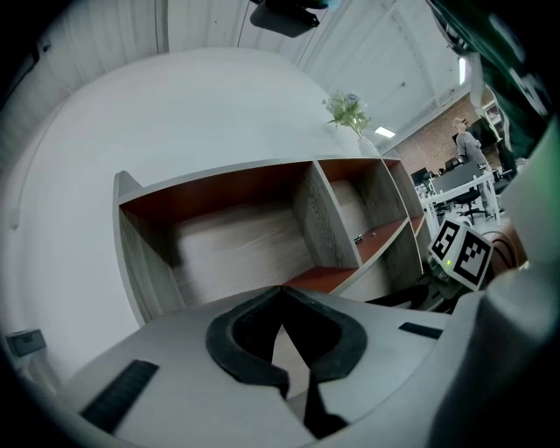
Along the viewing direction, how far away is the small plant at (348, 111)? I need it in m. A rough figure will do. Somewhere near 0.39 m.
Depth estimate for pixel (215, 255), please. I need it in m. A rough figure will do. It's roughly 0.27 m from the lens.
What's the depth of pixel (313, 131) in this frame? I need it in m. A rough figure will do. It's about 0.51 m away.
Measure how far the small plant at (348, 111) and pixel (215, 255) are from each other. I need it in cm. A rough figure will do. Roughly 67 cm.
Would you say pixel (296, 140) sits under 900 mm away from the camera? Yep.
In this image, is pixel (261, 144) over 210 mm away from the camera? Yep.
